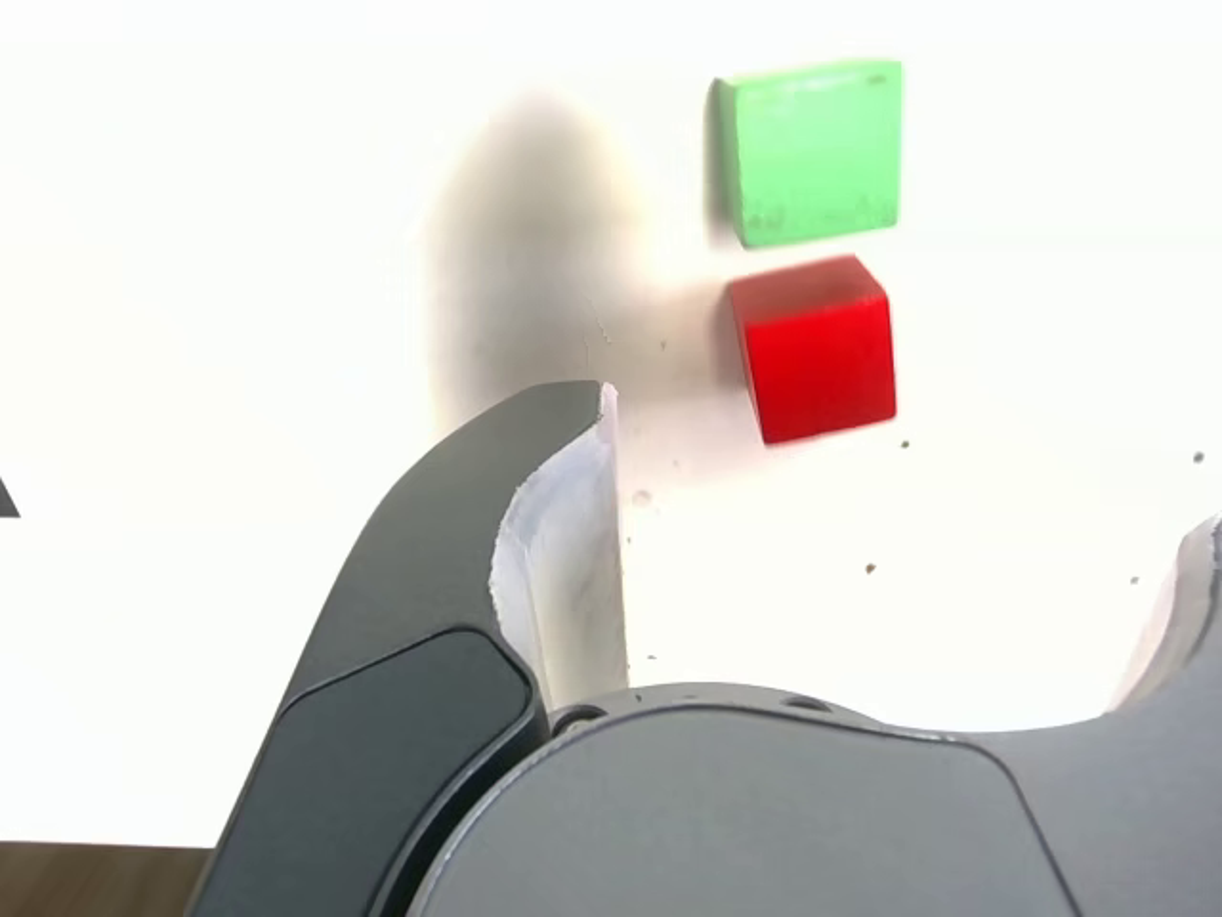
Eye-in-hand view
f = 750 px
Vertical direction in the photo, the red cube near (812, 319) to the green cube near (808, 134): up.
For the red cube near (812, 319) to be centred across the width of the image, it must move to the left.
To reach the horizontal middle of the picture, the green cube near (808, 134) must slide left.
